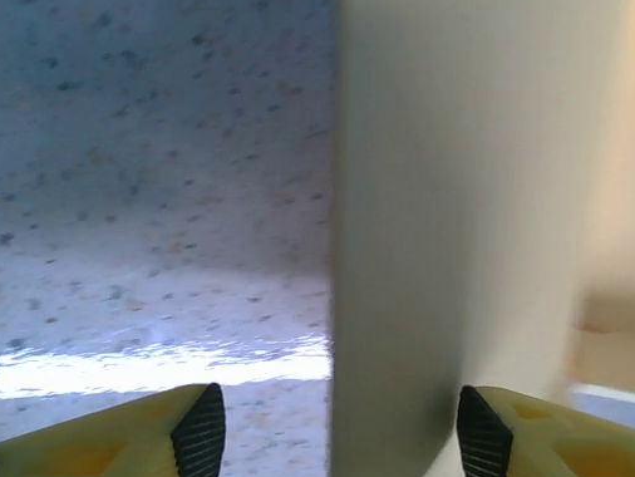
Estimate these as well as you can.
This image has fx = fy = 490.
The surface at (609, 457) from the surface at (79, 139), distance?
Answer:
~126 mm.
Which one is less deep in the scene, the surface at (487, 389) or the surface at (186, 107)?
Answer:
The surface at (487, 389).
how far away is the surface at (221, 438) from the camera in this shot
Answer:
~93 mm.
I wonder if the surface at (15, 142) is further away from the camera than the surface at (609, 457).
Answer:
Yes.
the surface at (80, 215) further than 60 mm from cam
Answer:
Yes.
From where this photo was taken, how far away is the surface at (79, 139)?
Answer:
~122 mm.
